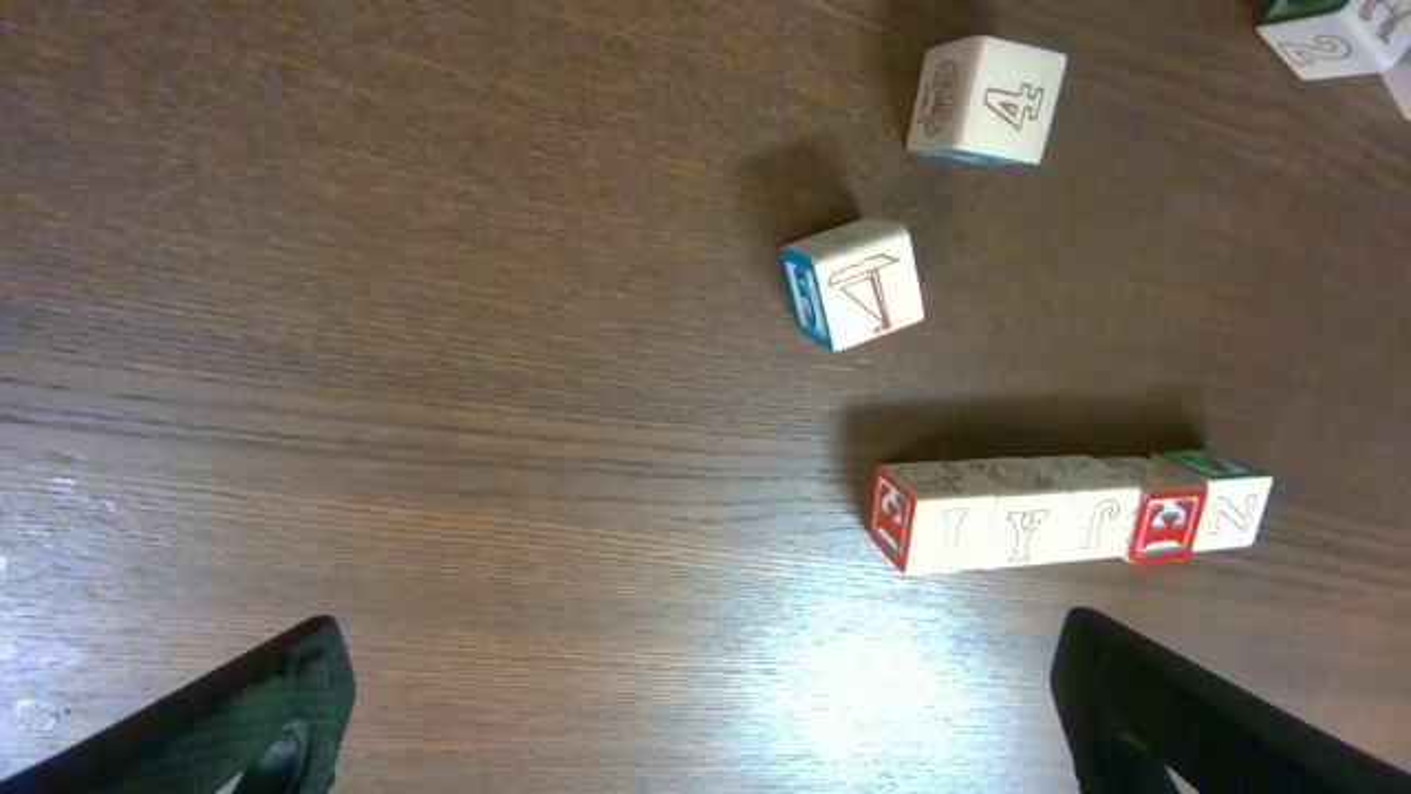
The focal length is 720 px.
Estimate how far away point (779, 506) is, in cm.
26.0
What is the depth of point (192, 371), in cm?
20.3
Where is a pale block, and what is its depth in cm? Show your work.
Position in the image: (993, 78)
Edge pixels: (921, 88), (1052, 116)
Span in the image = sqrt((1052 - 921)**2 + (116 - 88)**2) = 134 px
Physical span ~ 3.9 cm
Depth = focal length * physical span / span in the image = 720 * 3.9 / 134 = 21.0 cm
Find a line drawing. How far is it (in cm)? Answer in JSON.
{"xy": [860, 274], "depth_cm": 20.7}
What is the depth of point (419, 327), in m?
0.213
